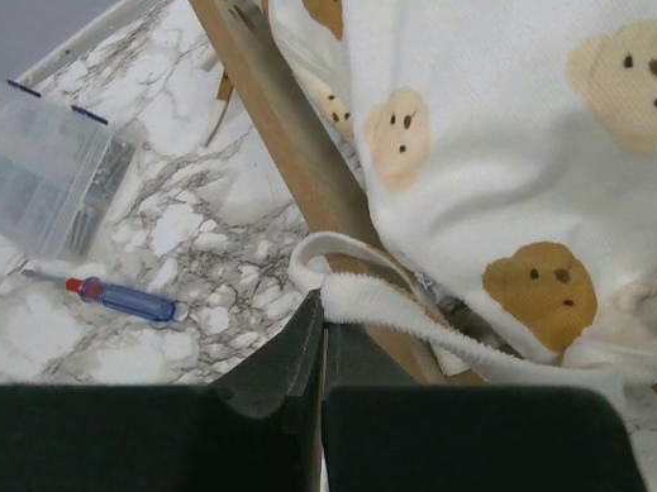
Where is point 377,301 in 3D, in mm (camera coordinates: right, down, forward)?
(11, 13, 114)

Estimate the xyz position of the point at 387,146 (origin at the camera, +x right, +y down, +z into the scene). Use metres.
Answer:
(0.022, -0.037, 0.185)

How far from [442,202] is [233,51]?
14.7cm

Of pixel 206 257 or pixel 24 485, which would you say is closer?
pixel 24 485

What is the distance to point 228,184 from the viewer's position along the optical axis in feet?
1.412

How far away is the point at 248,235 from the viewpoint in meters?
0.410

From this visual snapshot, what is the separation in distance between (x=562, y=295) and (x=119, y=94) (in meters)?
0.492

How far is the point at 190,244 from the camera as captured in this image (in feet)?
1.427

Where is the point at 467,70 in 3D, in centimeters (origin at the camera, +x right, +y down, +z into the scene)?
(4.5, -5.7, 15.8)

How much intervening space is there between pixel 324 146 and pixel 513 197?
141 millimetres

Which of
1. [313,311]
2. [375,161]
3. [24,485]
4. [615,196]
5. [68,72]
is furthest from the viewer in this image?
[68,72]

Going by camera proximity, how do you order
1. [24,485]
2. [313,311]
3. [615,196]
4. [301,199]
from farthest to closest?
1. [301,199]
2. [615,196]
3. [313,311]
4. [24,485]

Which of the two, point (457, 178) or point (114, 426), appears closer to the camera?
point (114, 426)

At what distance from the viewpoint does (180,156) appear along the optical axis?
1.514ft

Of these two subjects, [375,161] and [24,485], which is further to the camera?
[375,161]

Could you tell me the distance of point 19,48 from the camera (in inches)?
22.83

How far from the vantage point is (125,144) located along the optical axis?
484mm

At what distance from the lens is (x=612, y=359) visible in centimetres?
13.2

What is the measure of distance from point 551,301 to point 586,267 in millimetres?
17

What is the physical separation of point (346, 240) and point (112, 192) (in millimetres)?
363

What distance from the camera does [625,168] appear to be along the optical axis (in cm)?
14.7

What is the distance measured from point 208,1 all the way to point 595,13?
0.671ft

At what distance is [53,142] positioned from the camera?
0.477m
